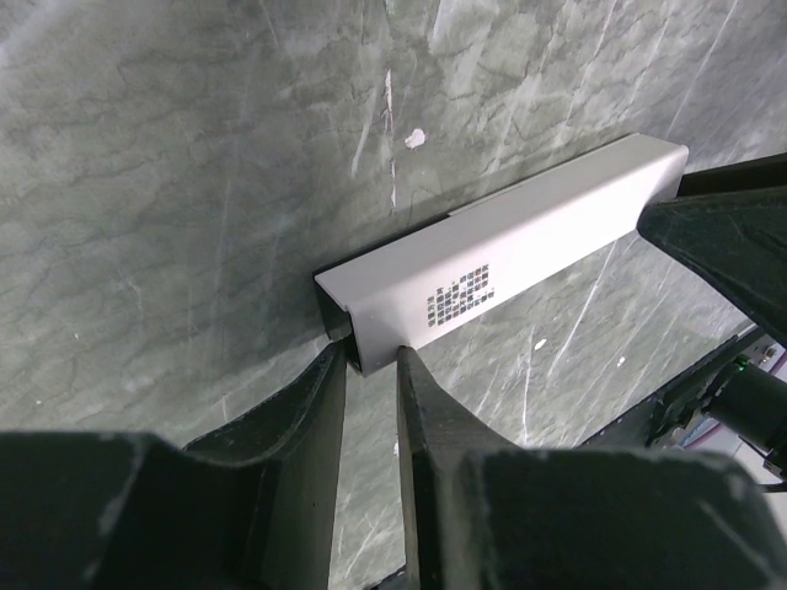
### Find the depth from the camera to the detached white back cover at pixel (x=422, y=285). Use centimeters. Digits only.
13.9

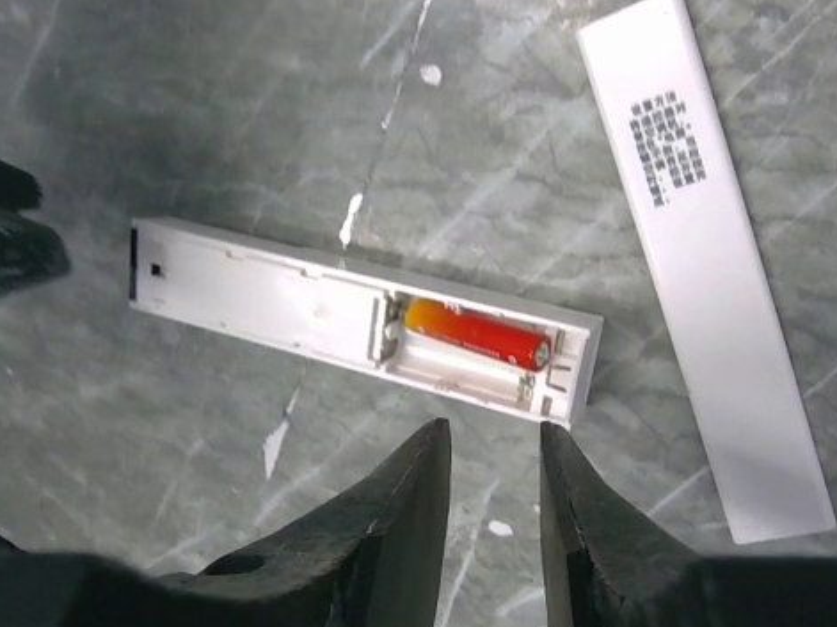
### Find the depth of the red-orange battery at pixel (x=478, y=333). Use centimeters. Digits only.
18.8

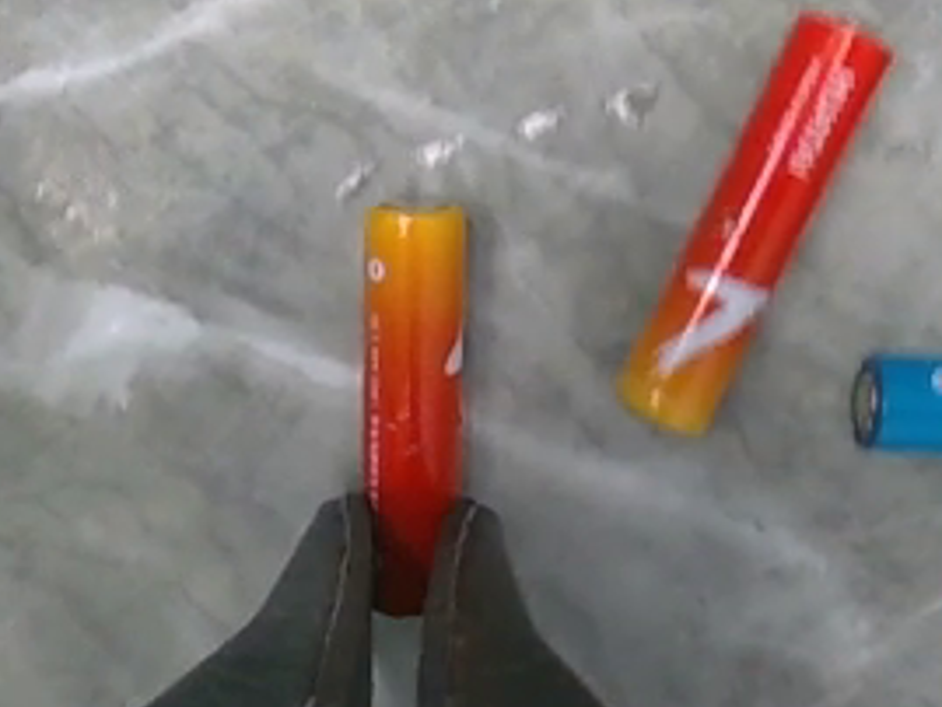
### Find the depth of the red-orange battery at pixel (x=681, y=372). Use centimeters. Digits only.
13.8

